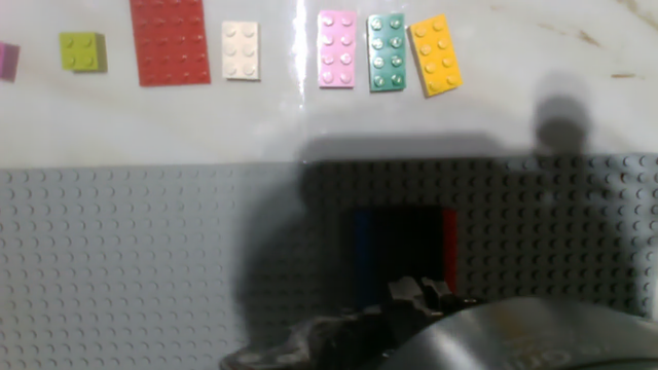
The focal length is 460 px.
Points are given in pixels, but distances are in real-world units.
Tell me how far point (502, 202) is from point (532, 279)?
42mm

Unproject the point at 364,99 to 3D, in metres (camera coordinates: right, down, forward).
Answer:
(0.014, -0.042, 0.218)

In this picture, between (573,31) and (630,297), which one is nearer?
(573,31)

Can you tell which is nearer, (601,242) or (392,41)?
(392,41)

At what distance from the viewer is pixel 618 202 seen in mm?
227

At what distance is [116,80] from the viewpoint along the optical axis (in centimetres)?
21.6

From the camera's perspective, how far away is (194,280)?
0.231 metres

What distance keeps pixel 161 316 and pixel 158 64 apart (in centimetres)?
12.2

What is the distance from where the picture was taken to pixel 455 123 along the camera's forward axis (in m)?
0.221

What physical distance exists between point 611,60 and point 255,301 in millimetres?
205

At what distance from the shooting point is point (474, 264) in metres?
0.230

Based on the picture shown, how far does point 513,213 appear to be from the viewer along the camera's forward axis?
0.227m

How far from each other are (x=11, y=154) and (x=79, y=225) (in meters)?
0.045

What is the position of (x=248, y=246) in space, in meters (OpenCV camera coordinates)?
(-0.043, 0.029, 0.229)

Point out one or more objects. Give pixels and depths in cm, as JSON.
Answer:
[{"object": "grey baseplate", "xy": [122, 256], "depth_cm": 22.9}]

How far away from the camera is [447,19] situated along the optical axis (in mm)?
213

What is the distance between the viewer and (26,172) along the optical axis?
8.73 inches

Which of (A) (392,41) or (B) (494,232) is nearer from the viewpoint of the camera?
(A) (392,41)
